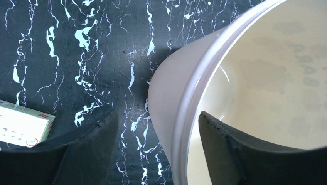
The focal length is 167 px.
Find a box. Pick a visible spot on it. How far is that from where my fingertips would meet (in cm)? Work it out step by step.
Where the fingertips would meet: at (157, 114), depth: about 14.9 cm
Box: at (23, 127), depth: about 26.7 cm
Ahead = object depth - fingertip depth = 26.7 - 14.9 = 11.8 cm
Right of the fingertips: about -22.0 cm
Down from the fingertips: about 3.6 cm
Total distance = sqrt(ahead^2 + right^2 + down^2) = sqrt(11.8^2 + (-22.0)^2 + 3.6^2) = 25.2 cm
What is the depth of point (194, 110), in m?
0.11
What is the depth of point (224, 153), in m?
0.09
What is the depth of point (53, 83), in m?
0.30
